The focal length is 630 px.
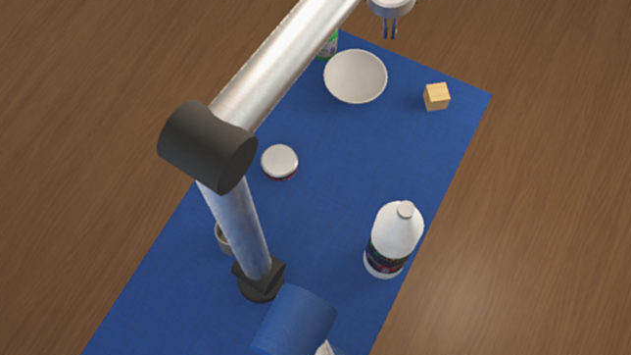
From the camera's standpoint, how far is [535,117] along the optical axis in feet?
8.470

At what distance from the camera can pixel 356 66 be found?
1.587 meters

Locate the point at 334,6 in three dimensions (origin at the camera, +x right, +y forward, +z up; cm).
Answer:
(2.3, 77.9, 21.1)

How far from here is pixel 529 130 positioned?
2556 millimetres

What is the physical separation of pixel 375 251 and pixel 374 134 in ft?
1.192

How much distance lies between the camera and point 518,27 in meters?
2.755

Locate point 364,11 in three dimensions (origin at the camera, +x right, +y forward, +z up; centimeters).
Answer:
(21.5, 277.2, 72.6)

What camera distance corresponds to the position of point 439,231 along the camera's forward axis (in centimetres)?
237.5

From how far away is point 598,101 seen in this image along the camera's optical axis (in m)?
2.619

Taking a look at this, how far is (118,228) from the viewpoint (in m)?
2.340

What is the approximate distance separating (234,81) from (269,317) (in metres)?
0.342

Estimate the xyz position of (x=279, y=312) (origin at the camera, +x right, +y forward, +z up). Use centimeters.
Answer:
(-4.9, 86.6, -18.4)

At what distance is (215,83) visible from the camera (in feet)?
8.541

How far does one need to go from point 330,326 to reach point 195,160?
0.350 meters

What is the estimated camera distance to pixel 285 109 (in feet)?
5.075

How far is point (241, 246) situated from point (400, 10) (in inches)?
18.07
